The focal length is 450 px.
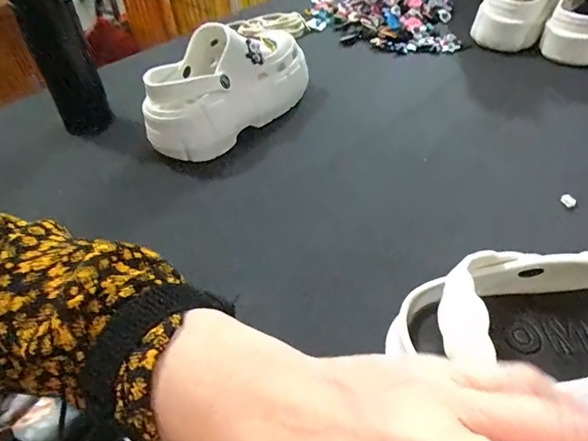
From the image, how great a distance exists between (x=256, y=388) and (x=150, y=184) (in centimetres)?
45.0

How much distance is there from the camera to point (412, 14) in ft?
2.646

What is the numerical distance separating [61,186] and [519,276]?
51.9 centimetres

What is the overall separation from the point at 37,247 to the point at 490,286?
0.273 m

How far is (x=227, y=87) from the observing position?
530mm

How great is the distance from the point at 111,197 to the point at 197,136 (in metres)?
0.138

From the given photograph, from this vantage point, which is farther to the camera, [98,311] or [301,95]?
[301,95]

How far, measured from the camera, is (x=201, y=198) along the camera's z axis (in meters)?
0.587

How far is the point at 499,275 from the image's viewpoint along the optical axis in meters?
0.297

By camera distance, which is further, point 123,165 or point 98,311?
point 123,165

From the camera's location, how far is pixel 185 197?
58.4cm

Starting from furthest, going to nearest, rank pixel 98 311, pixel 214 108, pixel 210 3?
pixel 210 3 > pixel 214 108 > pixel 98 311

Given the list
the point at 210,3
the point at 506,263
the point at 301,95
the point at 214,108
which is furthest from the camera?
the point at 210,3

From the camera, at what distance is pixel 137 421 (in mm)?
168

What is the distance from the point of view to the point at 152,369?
0.568 ft

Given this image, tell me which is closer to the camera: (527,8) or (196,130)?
(196,130)

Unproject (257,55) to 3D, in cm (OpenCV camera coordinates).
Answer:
(-4.4, -20.1, 55.2)

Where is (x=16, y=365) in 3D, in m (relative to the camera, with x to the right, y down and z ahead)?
(-0.130, 0.068, 0.213)

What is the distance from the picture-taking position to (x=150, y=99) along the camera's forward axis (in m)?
0.495

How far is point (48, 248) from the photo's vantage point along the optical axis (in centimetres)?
23.1

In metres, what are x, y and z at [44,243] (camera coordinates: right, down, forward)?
(-0.128, 0.012, 0.233)

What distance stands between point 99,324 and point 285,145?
42.0 centimetres

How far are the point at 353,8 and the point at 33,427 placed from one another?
2.865ft
